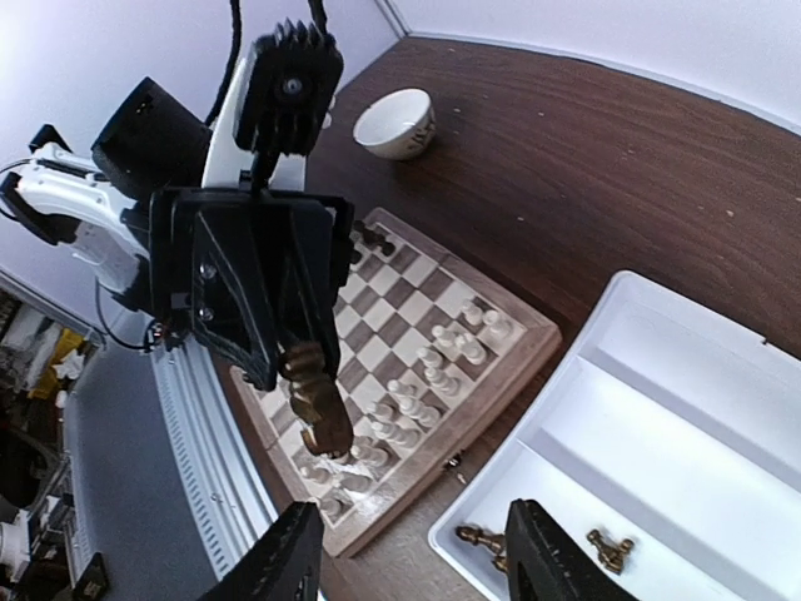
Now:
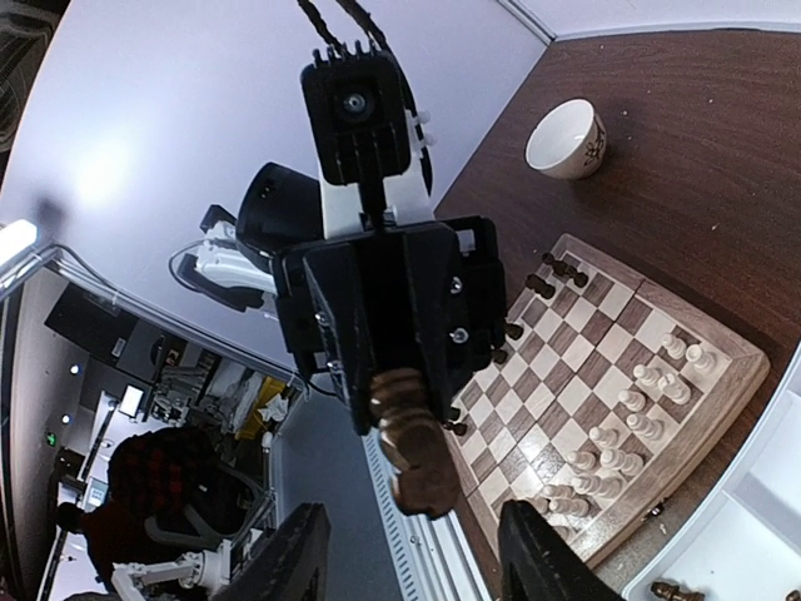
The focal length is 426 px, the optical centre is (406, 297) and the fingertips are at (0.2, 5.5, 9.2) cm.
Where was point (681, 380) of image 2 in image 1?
[478, 342]
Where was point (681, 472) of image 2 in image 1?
[477, 425]
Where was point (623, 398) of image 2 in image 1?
[422, 355]
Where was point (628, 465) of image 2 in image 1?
[426, 416]
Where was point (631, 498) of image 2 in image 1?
[429, 448]
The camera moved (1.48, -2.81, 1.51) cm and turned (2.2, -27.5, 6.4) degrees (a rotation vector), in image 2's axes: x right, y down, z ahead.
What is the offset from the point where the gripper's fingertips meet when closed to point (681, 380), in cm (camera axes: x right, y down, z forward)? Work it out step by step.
Match in image 1: (478, 342)
Lens distortion: too large to triangulate
Estimated depth ≈ 26.5 cm
Right of the camera ≈ 20.3 cm
Down from the camera ≈ 6.1 cm
From the fingertips = (right, down, depth) - fingertips = (20.3, 6.1, 26.5) - (0.2, 5.5, 9.2) = (20.1, 0.6, 17.3) cm
Would closing now pinch that exact spot? no
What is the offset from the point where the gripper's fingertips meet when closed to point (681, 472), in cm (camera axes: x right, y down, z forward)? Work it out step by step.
Match in image 1: (477, 425)
Lens distortion: too large to triangulate
Estimated depth ≈ 25.2 cm
Right of the camera ≈ 20.4 cm
Down from the camera ≈ 13.0 cm
From the fingertips = (right, down, depth) - fingertips = (20.4, 13.0, 25.2) - (0.2, 5.5, 9.2) = (20.2, 7.5, 16.0) cm
Would closing now pinch that exact spot? no
